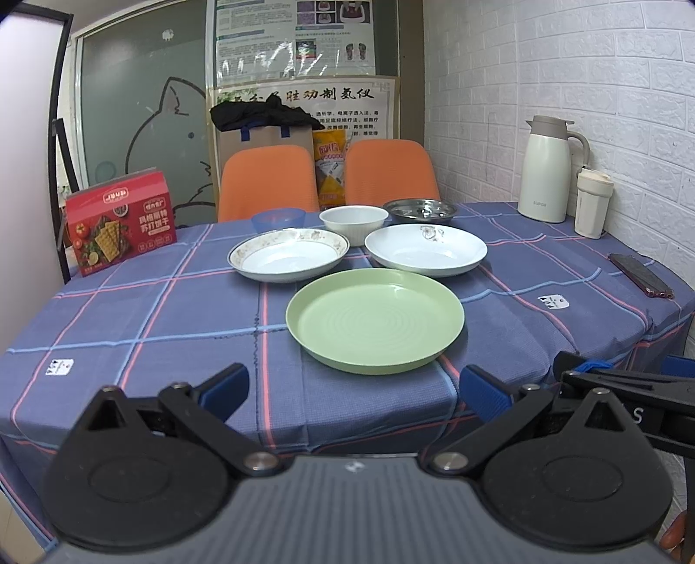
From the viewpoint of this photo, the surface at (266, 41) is 114.3 cm away.
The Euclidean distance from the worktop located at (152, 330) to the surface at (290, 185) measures 83.4 cm.
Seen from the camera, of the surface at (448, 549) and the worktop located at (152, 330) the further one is the worktop located at (152, 330).
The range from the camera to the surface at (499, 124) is 90.1 cm.
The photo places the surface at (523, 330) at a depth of 30.0 cm.
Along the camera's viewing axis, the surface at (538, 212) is 65.5 cm out.
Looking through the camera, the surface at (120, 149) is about 123.7 cm away.
